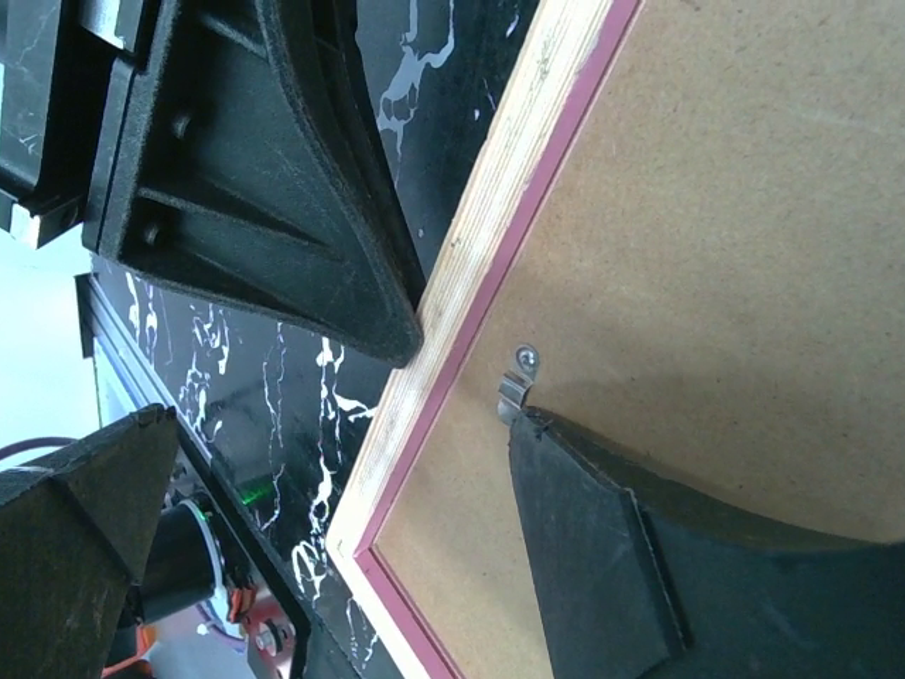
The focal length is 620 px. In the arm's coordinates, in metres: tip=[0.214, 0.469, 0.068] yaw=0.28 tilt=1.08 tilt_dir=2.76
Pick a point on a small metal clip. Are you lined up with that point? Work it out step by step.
Small metal clip: at (525, 367)
Going straight down, the gripper lands at: (456, 385)
Offset right in the image ≈ 0.023 m
Offset up in the image ≈ 0.012 m
Image right, in the arm's axes = (cos(yaw), sin(yaw)) = (cos(0.28), sin(0.28)) = (0.961, 0.276)
Image up, in the arm's axes = (-sin(yaw), cos(yaw)) = (-0.276, 0.961)
Move = offset right × image right + offset up × image up = 0.023 × (0.961, 0.276) + 0.012 × (-0.276, 0.961) = (0.019, 0.018) m
Goal = tip + move = (0.214, 0.469) + (0.019, 0.018) = (0.233, 0.487) m
Length of the move = √(0.019² + 0.018²) = 0.026 m
Lined up (within 0.02 m)? 0.026 ≥ 0.02, so no
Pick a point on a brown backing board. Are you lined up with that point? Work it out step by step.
Brown backing board: at (733, 296)
Going straight down, the gripper lands at: (456, 385)
Offset right in the image ≈ 0.068 m
Offset up in the image ≈ 0.038 m
Image right, in the arm's axes = (cos(yaw), sin(yaw)) = (cos(0.28), sin(0.28)) = (0.961, 0.276)
Image up, in the arm's axes = (-sin(yaw), cos(yaw)) = (-0.276, 0.961)
Move = offset right × image right + offset up × image up = 0.068 × (0.961, 0.276) + 0.038 × (-0.276, 0.961) = (0.055, 0.055) m
Goal = tip + move = (0.214, 0.469) + (0.055, 0.055) = (0.269, 0.524) m
Length of the move = √(0.055² + 0.055²) = 0.078 m
Lined up (within 0.02 m)? 0.078 ≥ 0.02, so no
